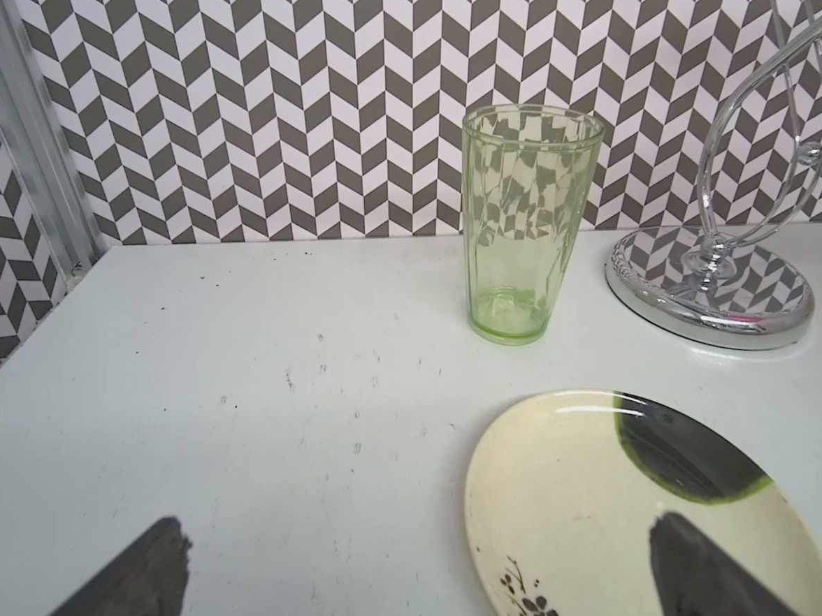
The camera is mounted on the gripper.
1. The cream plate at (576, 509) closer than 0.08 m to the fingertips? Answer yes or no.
no
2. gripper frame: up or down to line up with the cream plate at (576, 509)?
down
